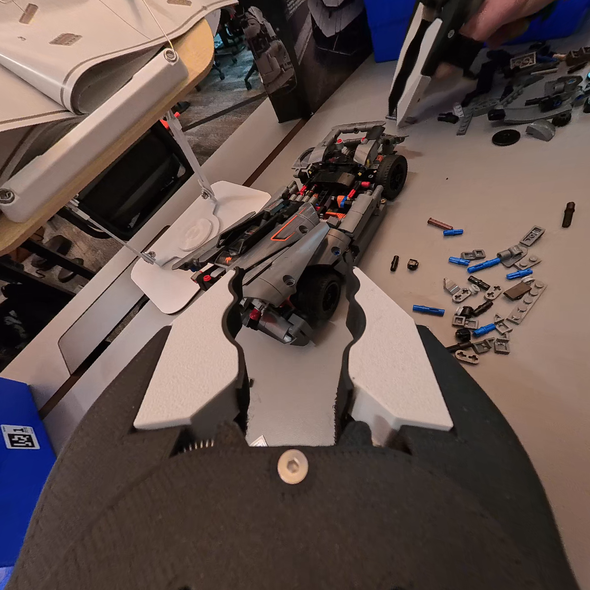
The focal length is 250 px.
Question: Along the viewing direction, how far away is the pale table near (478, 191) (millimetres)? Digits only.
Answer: 250

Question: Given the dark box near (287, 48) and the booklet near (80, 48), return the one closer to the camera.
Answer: booklet

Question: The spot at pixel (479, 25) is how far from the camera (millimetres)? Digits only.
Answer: 245

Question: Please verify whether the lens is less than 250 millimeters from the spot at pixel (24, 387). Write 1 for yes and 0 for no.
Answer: 0

